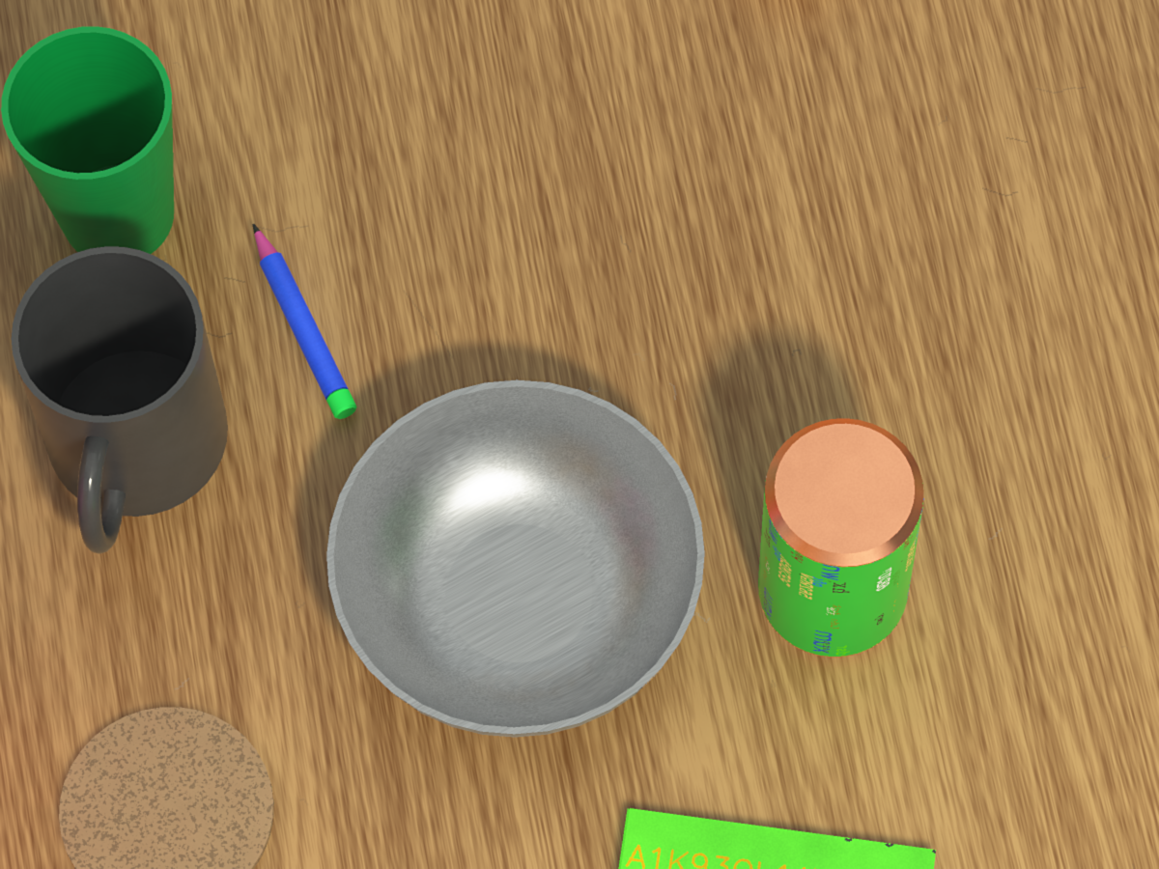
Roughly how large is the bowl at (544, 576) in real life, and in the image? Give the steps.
Physical span ≈ 16.0 cm
Edge pixels: (363, 455), (667, 658)
Span in the image = sqrt((667 - 363)^2 + (658 - 455)^2) = 366 px
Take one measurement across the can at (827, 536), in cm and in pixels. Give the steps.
Physical span ≈ 6.4 cm
Edge pixels: (762, 528), (915, 547)
Span in the image = sqrt((915 - 762)^2 + (547 - 528)^2) = 154 px
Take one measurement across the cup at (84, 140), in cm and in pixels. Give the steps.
Physical span ≈ 7.0 cm
Edge pixels: (11, 142), (171, 138)
Span in the image = sqrt((171 - 11)^2 + (142 - 138)^2) = 160 px
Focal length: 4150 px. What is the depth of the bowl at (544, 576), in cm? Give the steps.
Distance from the camera = focal length * physical span / span in the image = 4150 * 16.0 / 366 = 181.4 cm
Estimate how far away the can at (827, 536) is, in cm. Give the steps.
Distance from the camera = focal length * physical span / span in the image = 4150 * 6.4 / 154 = 172.5 cm
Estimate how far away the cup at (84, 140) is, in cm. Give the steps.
Distance from the camera = focal length * physical span / span in the image = 4150 * 7.0 / 160 = 181.6 cm
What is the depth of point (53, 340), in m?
1.823
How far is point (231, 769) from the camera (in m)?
1.800
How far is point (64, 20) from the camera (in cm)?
194.5
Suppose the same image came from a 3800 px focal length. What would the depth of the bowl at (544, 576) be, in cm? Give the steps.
Distance from the camera = focal length * physical span / span in the image = 3800 * 16.0 / 366 = 166.1 cm
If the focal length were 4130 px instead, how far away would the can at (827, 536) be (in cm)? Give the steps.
Distance from the camera = focal length * physical span / span in the image = 4130 * 6.4 / 154 = 171.6 cm
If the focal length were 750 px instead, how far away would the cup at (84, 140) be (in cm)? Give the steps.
Distance from the camera = focal length * physical span / span in the image = 750 * 7.0 / 160 = 32.8 cm
